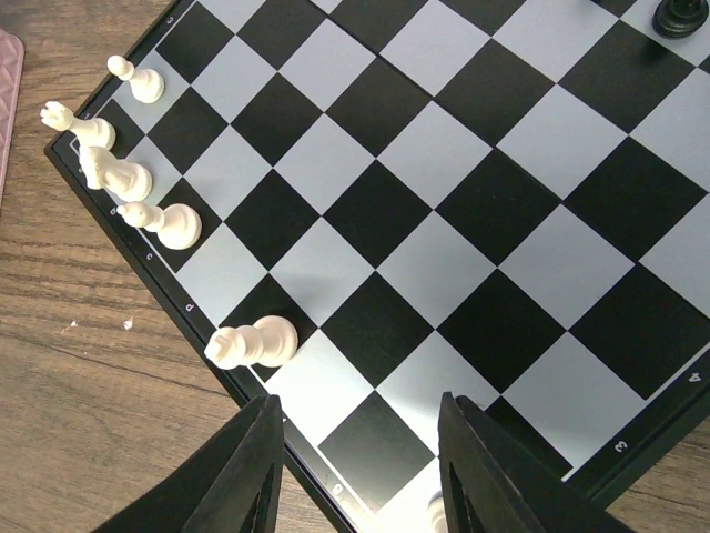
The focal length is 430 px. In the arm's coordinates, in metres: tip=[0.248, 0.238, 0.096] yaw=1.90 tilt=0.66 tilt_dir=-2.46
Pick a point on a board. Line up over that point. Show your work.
Board: pixel (459, 188)
Going straight down, the gripper lands at: (406, 392)
Gap right in the image ~ 0.022 m
Gap up in the image ~ 0.075 m
Image right, in the arm's axes = (cos(yaw), sin(yaw)) = (cos(1.90), sin(1.90)) = (-0.323, 0.946)
Image up, in the arm's axes = (-sin(yaw), cos(yaw)) = (-0.946, -0.323)
Move = gap right * image right + gap up * image up = 0.022 * (-0.323, 0.946) + 0.075 * (-0.946, -0.323) = (-0.078, -0.003) m
Target = tip + move = (0.248, 0.238) + (-0.078, -0.003) = (0.170, 0.235) m
Distance to move = sqrt((-0.078)**2 + (-0.003)**2) = 0.078 m
Lined up before the move (within 0.02 m)? 0.078 >= 0.02, so no
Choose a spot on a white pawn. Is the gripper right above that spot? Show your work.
White pawn: pixel (146, 82)
Going straight down, the gripper lands at: (406, 392)
Gap right in the image ~ -0.116 m
Gap up in the image ~ 0.137 m
Image right, in the arm's axes = (cos(yaw), sin(yaw)) = (cos(1.90), sin(1.90)) = (-0.323, 0.946)
Image up, in the arm's axes = (-sin(yaw), cos(yaw)) = (-0.946, -0.323)
Move = gap right * image right + gap up * image up = -0.116 * (-0.323, 0.946) + 0.137 * (-0.946, -0.323) = (-0.092, -0.154) m
Target = tip + move = (0.248, 0.238) + (-0.092, -0.154) = (0.156, 0.084) m
Distance to move = sqrt((-0.092)**2 + (-0.154)**2) = 0.179 m
Lined up (within 0.02 m)? 0.179 >= 0.02, so no
